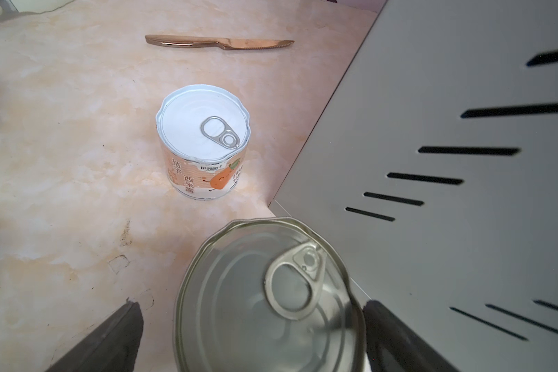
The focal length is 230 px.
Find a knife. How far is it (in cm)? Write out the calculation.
Position in the image: (161, 40)
Edge pixels: (146, 40), (286, 46)
Span in pixels = √((286 − 146)² + (46 − 40)²) = 140 px
Physical span ≈ 20.0 cm
Distance from the camera = focal length × physical span ÷ span in pixels = 230 × 20.0 ÷ 140 = 32.9 cm
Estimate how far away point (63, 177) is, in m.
0.206
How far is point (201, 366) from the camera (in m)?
0.078
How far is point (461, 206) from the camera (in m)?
0.102
